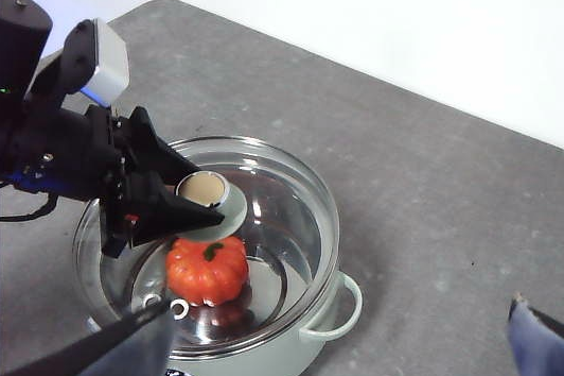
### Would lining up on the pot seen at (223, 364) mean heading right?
nope

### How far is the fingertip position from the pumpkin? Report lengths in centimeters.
~35.4 cm

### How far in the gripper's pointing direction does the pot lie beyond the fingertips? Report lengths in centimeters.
~20.6 cm

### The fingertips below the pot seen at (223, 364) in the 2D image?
nope

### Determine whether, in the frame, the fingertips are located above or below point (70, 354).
above

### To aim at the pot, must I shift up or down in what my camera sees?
down

